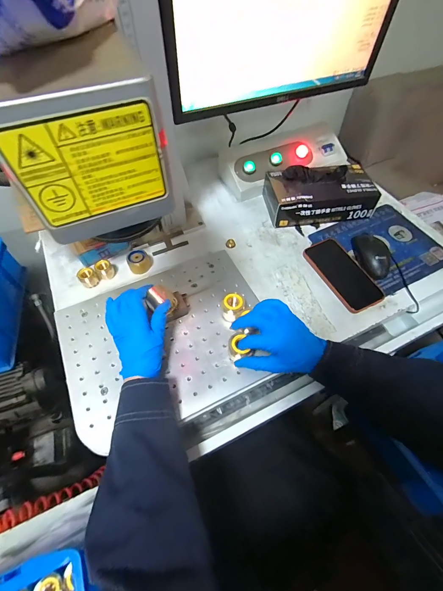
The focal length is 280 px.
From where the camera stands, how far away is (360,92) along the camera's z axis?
0.894m

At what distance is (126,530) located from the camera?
0.296 m

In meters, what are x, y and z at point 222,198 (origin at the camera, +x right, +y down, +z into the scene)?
(0.002, -0.236, 0.676)

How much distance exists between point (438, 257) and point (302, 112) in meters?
0.674

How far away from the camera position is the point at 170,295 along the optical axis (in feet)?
1.449

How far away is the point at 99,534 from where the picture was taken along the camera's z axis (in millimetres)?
294

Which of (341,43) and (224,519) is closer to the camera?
(224,519)

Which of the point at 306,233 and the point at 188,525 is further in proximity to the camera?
the point at 306,233

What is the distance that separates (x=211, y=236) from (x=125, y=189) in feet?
1.366

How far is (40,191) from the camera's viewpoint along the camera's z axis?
172 mm

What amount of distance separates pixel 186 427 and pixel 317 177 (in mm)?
544

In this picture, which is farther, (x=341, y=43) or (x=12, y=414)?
(x=12, y=414)

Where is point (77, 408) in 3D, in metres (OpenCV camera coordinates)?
(-0.209, 0.164, 0.404)

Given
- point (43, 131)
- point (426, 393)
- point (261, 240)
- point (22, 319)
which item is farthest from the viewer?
point (22, 319)

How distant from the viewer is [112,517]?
303 mm

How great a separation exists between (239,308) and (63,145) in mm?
351

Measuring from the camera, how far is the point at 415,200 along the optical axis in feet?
2.672

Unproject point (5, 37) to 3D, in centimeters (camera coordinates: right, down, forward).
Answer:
(-12.0, -14.3, 15.4)

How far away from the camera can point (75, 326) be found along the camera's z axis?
48.1cm

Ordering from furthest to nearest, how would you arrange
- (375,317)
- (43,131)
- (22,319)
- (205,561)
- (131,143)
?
(22,319), (375,317), (205,561), (131,143), (43,131)

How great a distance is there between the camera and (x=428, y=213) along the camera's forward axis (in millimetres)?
798

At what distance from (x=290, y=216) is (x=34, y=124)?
0.530 meters

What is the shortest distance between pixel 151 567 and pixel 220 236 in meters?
0.522
